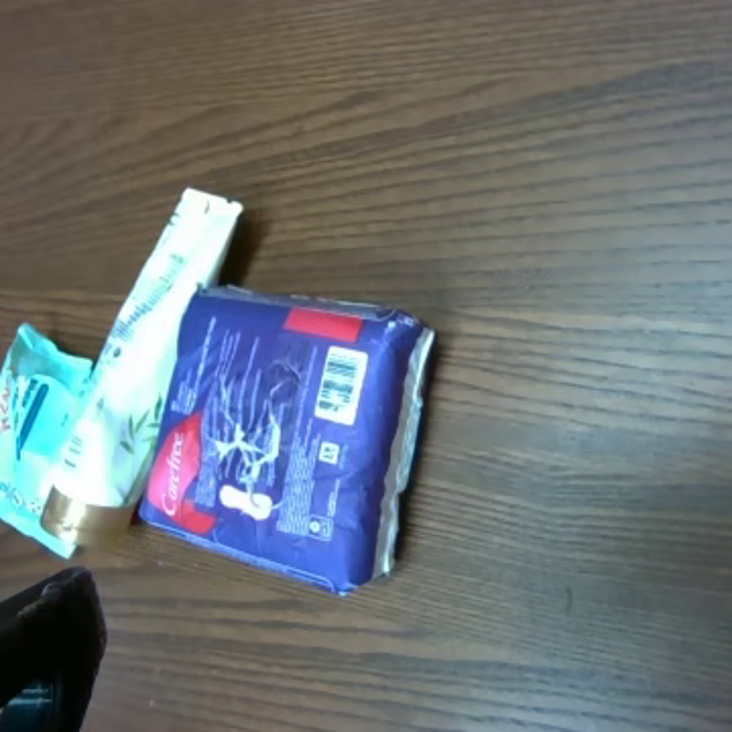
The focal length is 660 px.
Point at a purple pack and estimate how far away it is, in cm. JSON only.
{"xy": [293, 403], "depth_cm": 30.0}
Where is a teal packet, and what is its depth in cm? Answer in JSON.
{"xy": [45, 375], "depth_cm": 40.4}
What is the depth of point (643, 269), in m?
0.31
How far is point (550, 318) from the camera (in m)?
0.32
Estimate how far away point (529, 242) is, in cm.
32.7
